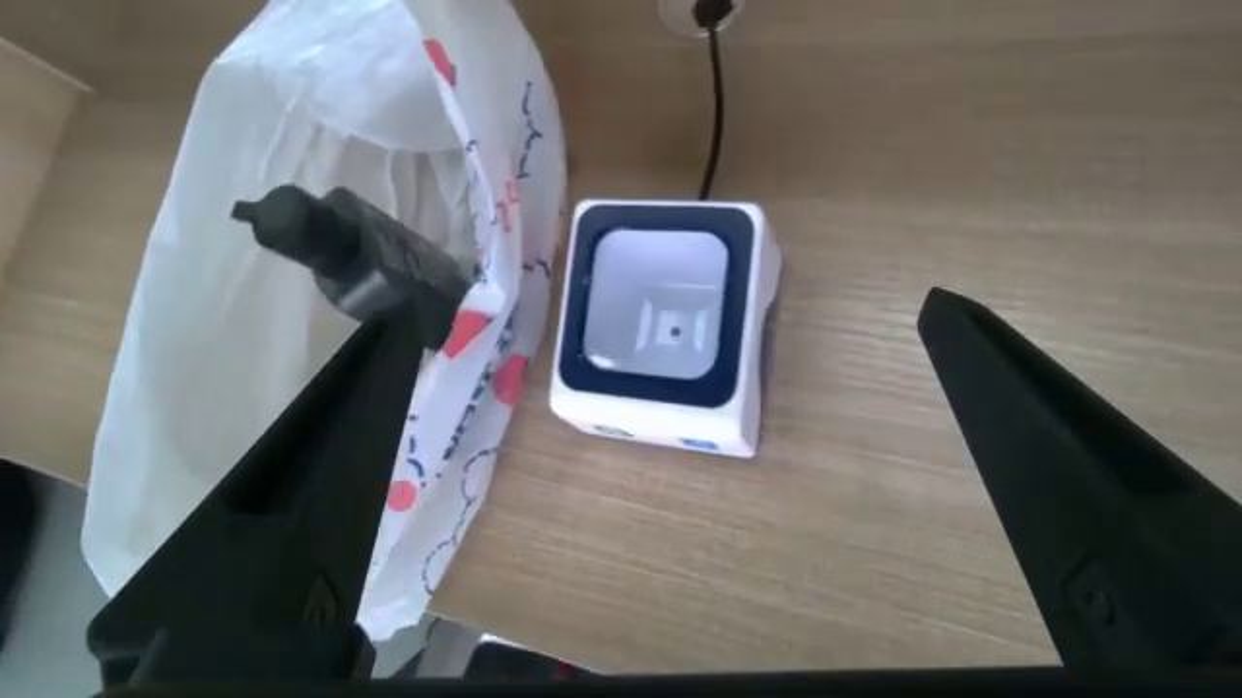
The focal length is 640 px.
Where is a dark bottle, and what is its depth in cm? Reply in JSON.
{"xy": [381, 270], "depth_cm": 29.8}
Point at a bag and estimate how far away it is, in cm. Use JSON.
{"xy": [381, 97], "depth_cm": 37.4}
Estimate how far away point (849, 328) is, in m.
0.327
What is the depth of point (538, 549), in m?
0.338
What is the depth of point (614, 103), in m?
0.415
